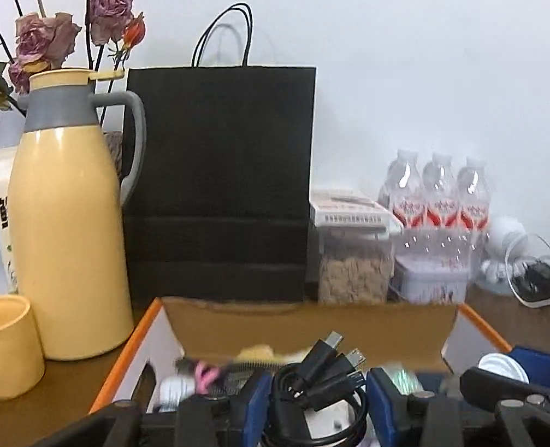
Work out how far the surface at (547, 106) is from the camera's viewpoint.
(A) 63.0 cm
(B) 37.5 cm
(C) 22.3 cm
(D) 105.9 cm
(A) 63.0 cm
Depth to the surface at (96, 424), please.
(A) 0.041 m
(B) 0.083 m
(B) 0.083 m
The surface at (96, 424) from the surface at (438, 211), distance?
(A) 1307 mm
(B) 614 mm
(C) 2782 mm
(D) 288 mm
(B) 614 mm
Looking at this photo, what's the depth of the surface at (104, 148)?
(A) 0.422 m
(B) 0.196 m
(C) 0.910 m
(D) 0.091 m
(A) 0.422 m
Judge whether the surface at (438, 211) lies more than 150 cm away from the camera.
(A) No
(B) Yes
(A) No
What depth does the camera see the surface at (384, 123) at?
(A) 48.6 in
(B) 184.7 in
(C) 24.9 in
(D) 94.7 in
(C) 24.9 in
